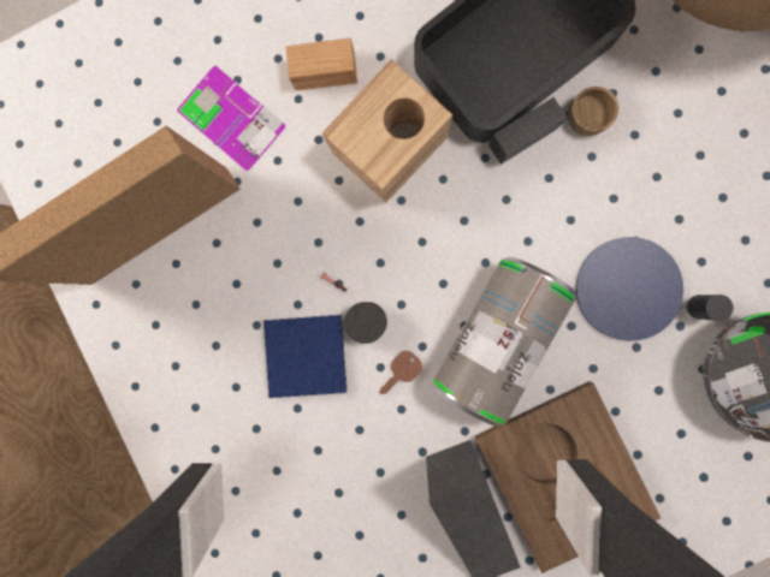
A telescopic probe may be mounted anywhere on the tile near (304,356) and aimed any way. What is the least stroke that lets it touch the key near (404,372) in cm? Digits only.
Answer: 2.8
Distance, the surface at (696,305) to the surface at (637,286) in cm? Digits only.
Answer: 4.7
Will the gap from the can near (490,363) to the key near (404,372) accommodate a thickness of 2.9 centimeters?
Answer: no
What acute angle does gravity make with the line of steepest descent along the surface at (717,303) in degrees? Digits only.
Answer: 89
